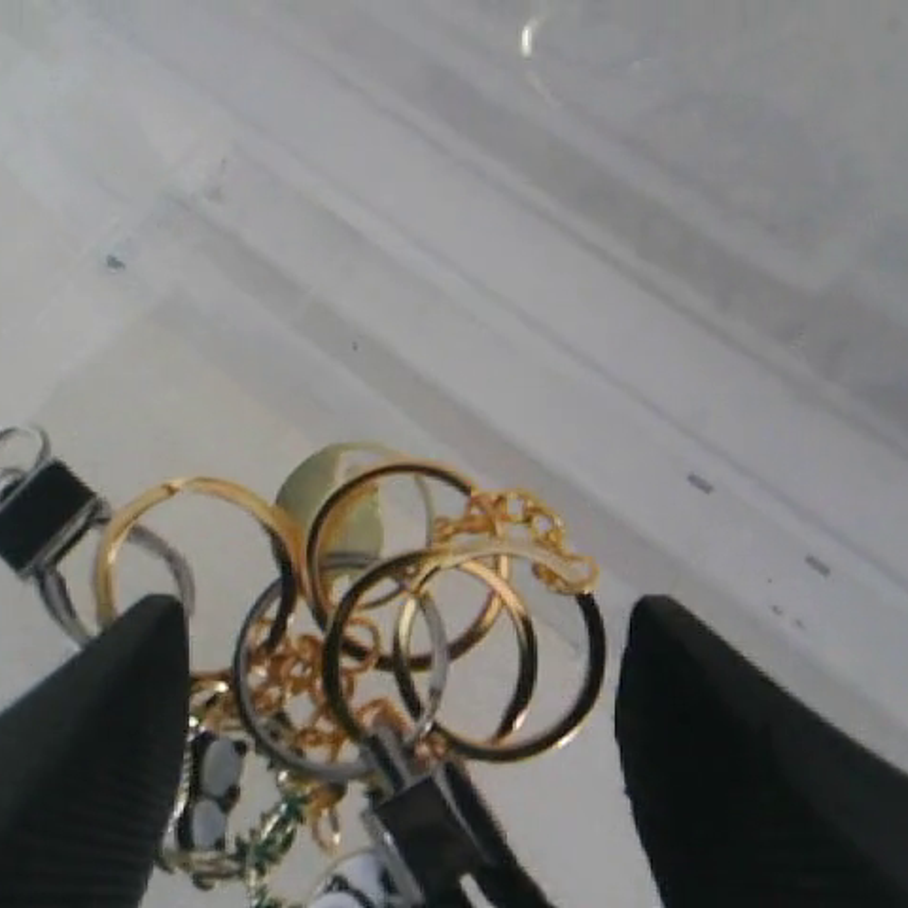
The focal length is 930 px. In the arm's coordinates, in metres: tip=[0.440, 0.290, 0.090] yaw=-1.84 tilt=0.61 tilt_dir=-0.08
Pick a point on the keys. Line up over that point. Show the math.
Keys: pixel (390, 634)
Where the gripper would land: (443, 659)
Error right in the picture ≈ -0.011 m
Error up in the picture ≈ 0.004 m
Picture right, in the arm's axes = (cos(yaw), sin(yaw)) = (cos(-1.84), sin(-1.84)) = (-0.266, -0.964)
Picture up, in the arm's axes = (-sin(yaw), cos(yaw)) = (0.964, -0.266)
Move = error right · picture right + error up · picture up = -0.011 · (-0.266, -0.964) + 0.004 · (0.964, -0.266) = (0.007, 0.010) m
New position = tip + move = (0.440, 0.290) + (0.007, 0.010) = (0.447, 0.300) m
Length of the move = √(0.007² + 0.010²) = 0.012 m
Lined up before moving (within 0.02 m)? 0.012 < 0.02, so yes
